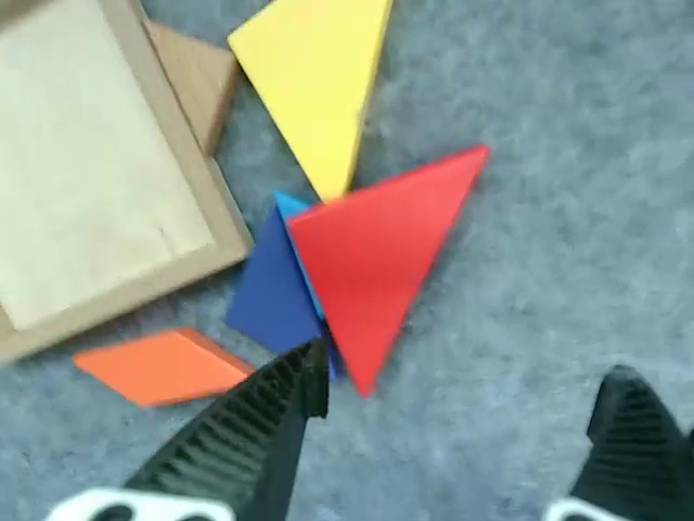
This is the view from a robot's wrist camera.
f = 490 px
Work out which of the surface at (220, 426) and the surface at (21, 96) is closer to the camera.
the surface at (220, 426)
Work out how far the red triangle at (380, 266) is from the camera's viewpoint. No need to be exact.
approx. 154 mm
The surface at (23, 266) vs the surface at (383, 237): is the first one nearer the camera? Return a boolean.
false
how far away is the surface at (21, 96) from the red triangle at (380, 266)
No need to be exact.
approx. 144 mm
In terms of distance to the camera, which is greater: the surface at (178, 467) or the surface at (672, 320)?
the surface at (672, 320)
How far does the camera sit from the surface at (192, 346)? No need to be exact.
approx. 180 mm
